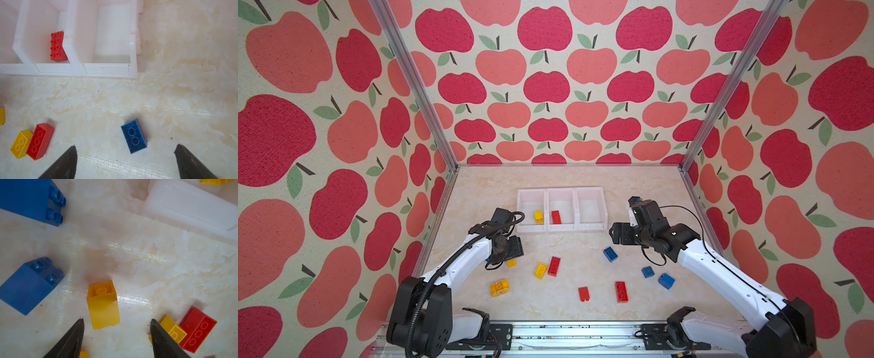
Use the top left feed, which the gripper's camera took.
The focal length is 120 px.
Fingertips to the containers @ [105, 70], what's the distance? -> About 159 millimetres.
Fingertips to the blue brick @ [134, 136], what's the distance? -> About 130 millimetres.
